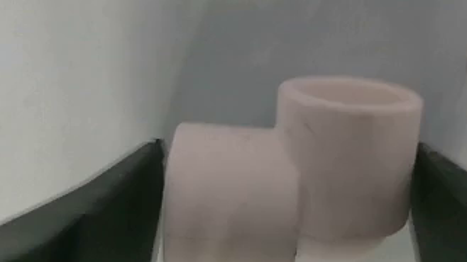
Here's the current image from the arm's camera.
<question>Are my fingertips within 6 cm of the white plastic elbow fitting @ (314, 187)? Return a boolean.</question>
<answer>true</answer>
